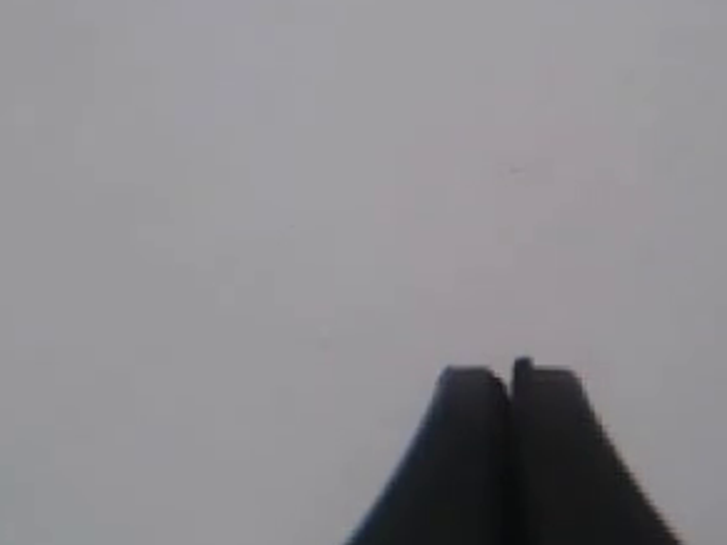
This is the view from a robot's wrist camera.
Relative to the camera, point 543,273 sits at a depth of 35.4 centimetres.
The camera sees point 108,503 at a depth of 34.6 centimetres.
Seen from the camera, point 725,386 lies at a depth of 32.6 centimetres.
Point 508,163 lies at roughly 37.6 centimetres from the camera.
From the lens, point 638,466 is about 32.1 centimetres away.
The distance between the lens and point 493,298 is 35.4 centimetres.
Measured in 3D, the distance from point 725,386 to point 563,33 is 13.5 centimetres.
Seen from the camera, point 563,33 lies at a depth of 39.9 centimetres.
